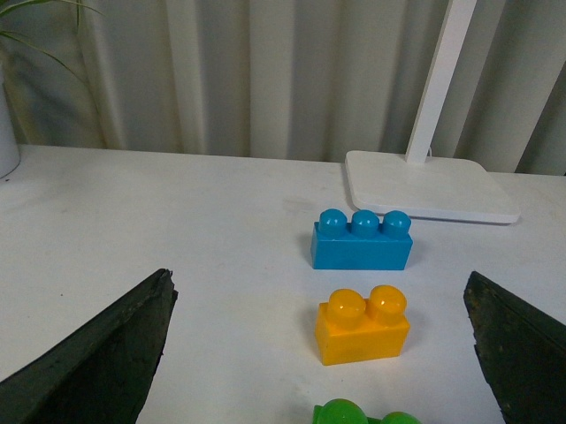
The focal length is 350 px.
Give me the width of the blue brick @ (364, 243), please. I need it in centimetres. Something like 6.2 centimetres.
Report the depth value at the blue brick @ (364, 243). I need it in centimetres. 34.9 centimetres from the camera.
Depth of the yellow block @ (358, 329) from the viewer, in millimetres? 257 millimetres, roughly.
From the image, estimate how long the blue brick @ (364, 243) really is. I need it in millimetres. I'd guess 100 millimetres.
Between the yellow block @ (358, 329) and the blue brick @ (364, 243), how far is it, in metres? I'd say 0.110 metres.
